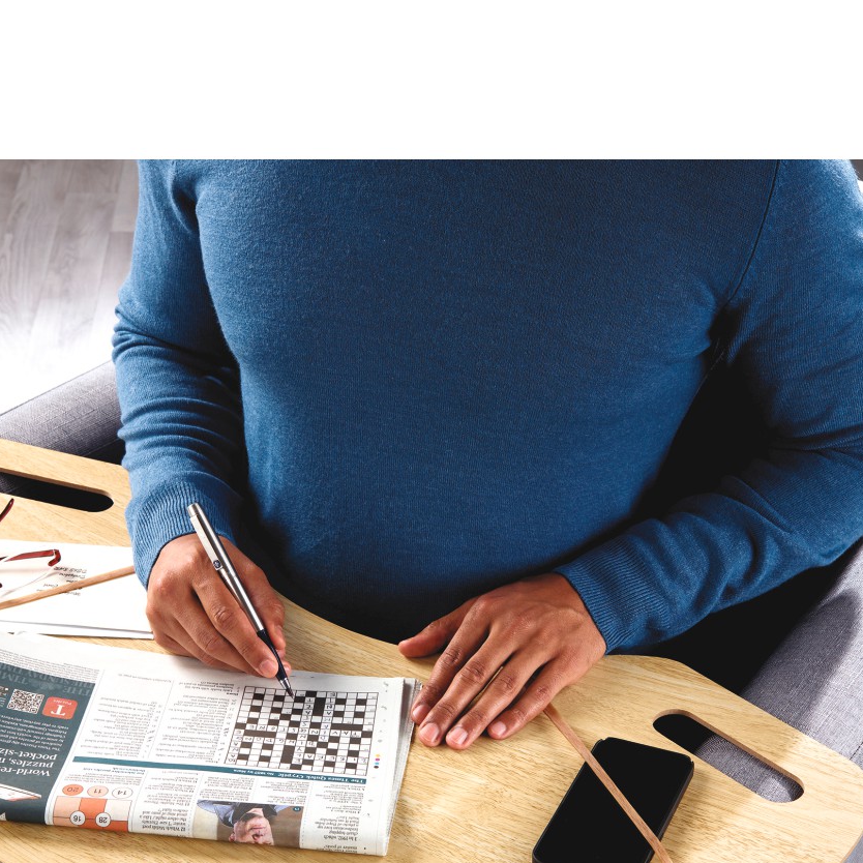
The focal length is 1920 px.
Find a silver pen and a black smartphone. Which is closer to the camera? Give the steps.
Silver pen: pixel (233, 582), depth ≈ 126.3 cm
Black smartphone: pixel (604, 823), depth ≈ 113.1 cm
Depths: 113.1 < 126.3
Closer: black smartphone
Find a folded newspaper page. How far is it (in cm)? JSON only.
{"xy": [173, 747], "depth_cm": 119.1}
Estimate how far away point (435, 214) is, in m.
1.190
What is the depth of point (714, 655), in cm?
146.5
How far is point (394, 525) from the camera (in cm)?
130.9
